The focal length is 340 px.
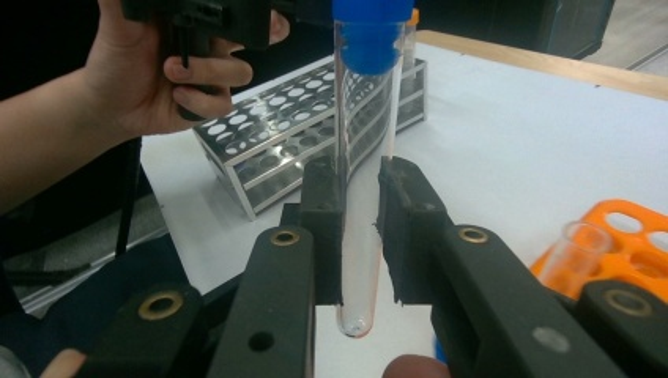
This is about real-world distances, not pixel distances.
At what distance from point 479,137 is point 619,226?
15.4 centimetres

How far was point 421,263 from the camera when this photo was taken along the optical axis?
0.08 metres

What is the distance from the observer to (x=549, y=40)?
4.606ft

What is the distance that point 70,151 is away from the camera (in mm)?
285

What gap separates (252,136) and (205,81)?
0.278ft

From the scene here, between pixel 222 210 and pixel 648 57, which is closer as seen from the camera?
pixel 222 210

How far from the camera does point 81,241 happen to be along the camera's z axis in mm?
1323

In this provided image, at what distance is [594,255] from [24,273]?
5.146ft

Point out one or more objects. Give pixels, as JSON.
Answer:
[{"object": "blue cap", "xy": [372, 40]}]

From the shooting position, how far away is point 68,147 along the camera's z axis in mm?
281

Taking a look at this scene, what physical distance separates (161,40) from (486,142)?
31.5cm

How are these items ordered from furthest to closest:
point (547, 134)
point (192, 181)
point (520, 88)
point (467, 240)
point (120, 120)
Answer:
point (520, 88) → point (192, 181) → point (547, 134) → point (120, 120) → point (467, 240)

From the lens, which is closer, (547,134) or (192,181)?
(547,134)

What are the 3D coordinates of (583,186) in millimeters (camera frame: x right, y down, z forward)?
(218, -2, 296)

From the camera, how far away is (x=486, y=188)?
0.32 m

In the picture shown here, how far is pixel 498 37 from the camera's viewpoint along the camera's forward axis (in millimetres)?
1371

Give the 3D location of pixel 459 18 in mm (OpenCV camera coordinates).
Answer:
(472, -642, 1280)

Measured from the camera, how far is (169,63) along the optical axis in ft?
0.72
